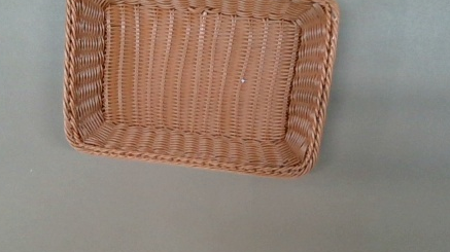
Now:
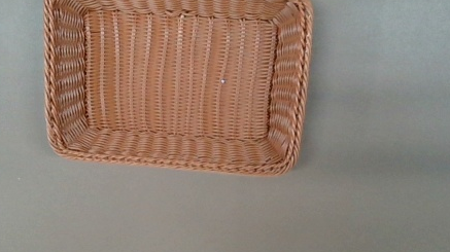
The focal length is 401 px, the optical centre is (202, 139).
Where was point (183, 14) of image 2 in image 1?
[206, 12]
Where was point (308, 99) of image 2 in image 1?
[330, 102]
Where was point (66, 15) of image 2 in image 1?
[88, 8]
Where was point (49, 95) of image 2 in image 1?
[68, 87]
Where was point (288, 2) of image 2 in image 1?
[315, 4]
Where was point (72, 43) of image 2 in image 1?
[93, 36]
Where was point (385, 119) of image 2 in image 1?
[404, 126]
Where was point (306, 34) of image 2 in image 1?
[331, 37]
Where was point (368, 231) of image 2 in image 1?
[380, 237]
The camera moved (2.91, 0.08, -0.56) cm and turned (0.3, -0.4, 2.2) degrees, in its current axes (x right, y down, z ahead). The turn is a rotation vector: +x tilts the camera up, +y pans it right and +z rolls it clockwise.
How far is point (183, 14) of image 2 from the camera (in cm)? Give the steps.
Match in image 1: (206, 12)
Lens distortion: small
Without the rotation = (206, 12) rotated by (-0.3, 0.4, -2.2) degrees = (204, 14)
Disparity in x = 204 - 183 = 21 px
Pixels from centre = 204 - 202 = 2 px
Depth = (focal length * move right - pixels from centre * move ahead) / disparity = (401 * 2.91 - 2 * (-0.56)) / 21 = (1166.91 - (-1.12)) / 21 = 1168.03 / 21 = 55.6 cm
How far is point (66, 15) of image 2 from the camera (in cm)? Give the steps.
Match in image 1: (88, 8)
Lens distortion: small
Without the rotation = (88, 8) rotated by (-0.3, 0.4, -2.2) degrees = (86, 15)
Disparity in x = 86 - 66 = 20 px
Pixels from centre = 86 - 202 = -116 px
Depth = (focal length * move right - pixels from centre * move ahead) / disparity = (401 * 2.91 - (-116) * (-0.56)) / 20 = (1166.91 - 64.96) / 20 = 1101.95 / 20 = 55.1 cm
